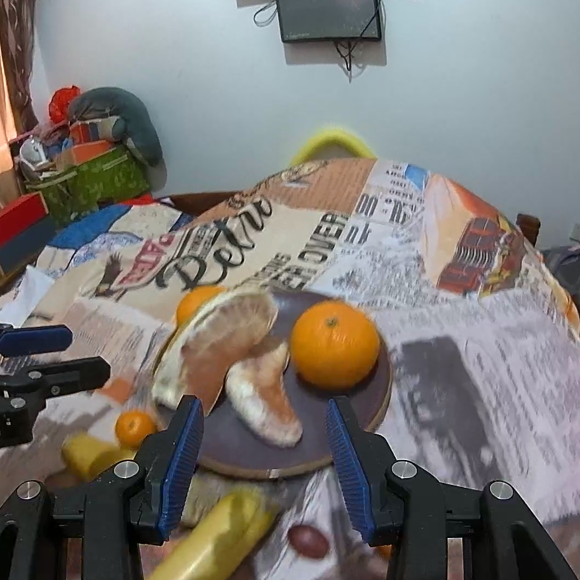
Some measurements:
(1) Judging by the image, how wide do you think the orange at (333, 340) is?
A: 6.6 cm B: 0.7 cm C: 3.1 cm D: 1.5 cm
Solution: A: 6.6 cm
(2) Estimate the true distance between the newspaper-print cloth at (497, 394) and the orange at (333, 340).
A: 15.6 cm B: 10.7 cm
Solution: A: 15.6 cm
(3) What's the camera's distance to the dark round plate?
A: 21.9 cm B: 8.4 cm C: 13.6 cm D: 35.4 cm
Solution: A: 21.9 cm
